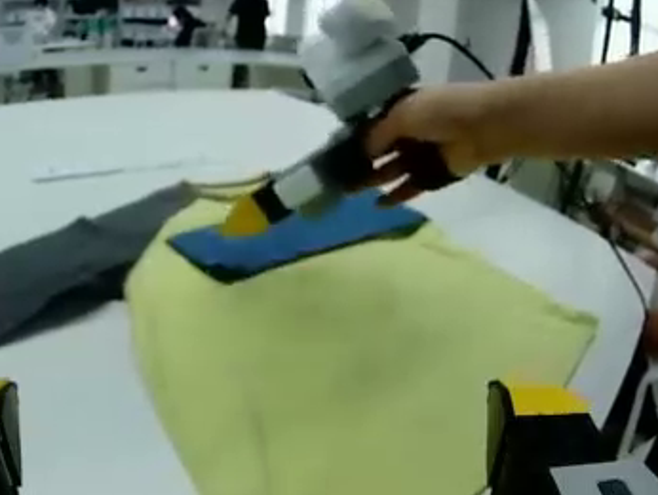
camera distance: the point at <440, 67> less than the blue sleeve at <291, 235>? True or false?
false
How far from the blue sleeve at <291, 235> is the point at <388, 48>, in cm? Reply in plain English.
Taking depth into account, the point at <388, 48> and the blue sleeve at <291, 235> are 20.5 cm apart.
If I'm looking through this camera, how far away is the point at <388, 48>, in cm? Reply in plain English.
Measured from the camera, the point at <388, 48> is 23.9 cm away.
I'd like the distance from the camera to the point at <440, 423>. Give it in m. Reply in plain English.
The point at <440, 423> appears at a camera distance of 0.231 m.
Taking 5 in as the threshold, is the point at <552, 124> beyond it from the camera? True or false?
true
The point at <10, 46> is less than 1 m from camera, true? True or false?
false
